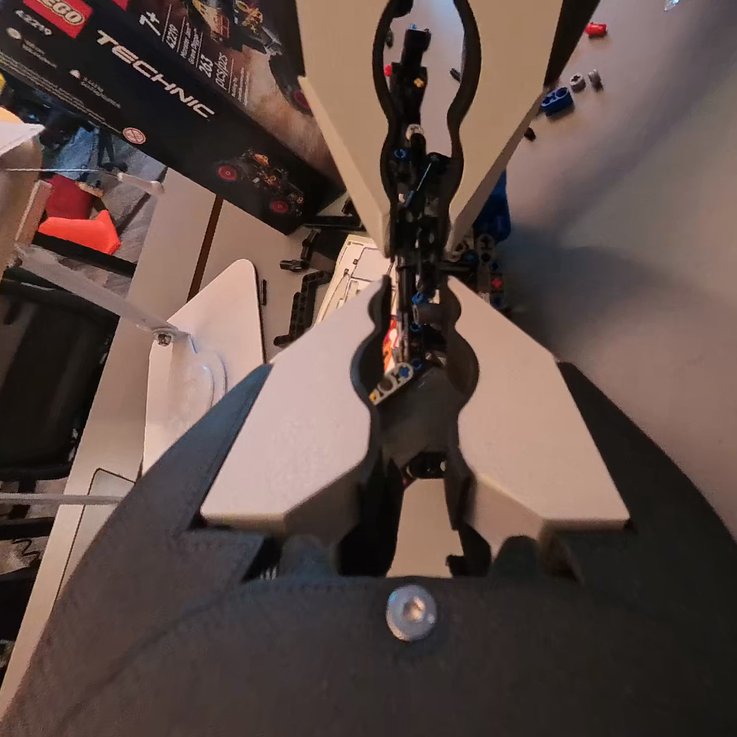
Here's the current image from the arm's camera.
Check whether the distance from the camera to pixel <245, 73> is below 54 centimeters. (yes/no)
yes
closer one? the grey table located at <722, 312> / pixel <556, 479>
pixel <556, 479>
Work out which of pixel <555, 67> and pixel <720, 389> is closer to the camera.
pixel <555, 67>
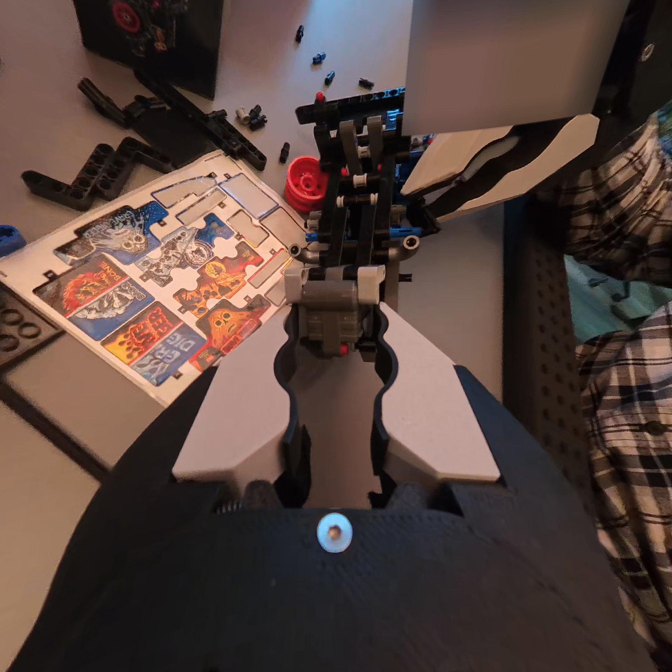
Check whether the distance from the camera to the sticker sheet located at <159, 268> is below 24 centimeters. (yes/no)
yes
closer one? pixel <469, 327> / the half-built lego chassis located at <359, 202>
half-built lego chassis located at <359, 202>
Work out which of pixel <364, 88> and pixel <111, 312> is closer to the camera.
pixel <111, 312>
